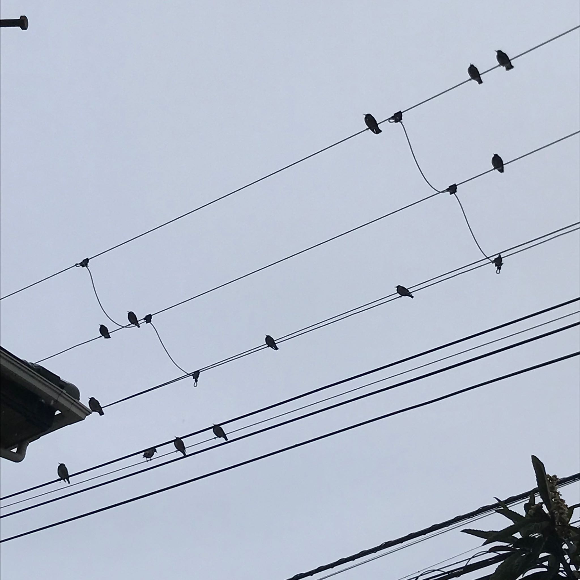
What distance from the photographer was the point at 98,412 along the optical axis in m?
12.5

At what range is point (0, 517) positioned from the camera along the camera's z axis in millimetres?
11711

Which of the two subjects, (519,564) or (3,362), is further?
(519,564)

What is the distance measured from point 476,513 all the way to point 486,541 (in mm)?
606

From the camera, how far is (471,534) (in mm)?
9625

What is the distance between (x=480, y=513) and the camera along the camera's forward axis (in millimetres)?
9914

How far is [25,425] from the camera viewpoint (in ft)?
21.7

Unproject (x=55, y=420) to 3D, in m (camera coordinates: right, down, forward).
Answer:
(-1.84, 1.02, 6.73)

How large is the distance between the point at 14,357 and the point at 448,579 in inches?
216

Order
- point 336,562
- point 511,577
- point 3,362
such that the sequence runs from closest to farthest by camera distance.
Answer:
point 3,362, point 511,577, point 336,562

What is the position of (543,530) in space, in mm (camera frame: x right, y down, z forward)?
(2628, 2498, 8898)

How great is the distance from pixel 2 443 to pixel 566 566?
19.0 ft

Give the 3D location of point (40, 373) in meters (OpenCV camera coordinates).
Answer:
(-1.94, 0.65, 6.68)

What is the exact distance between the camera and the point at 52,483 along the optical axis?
12.1 m

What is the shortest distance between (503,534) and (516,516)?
240mm

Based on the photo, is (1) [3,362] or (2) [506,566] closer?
(1) [3,362]

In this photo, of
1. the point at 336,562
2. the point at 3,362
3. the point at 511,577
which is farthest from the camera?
the point at 336,562

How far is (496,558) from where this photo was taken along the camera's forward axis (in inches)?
365

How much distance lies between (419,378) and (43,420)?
173 inches

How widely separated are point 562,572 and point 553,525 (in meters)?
0.51

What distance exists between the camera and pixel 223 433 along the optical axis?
11312 millimetres

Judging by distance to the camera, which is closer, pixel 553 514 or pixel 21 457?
pixel 21 457

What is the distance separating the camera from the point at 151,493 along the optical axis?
424 inches
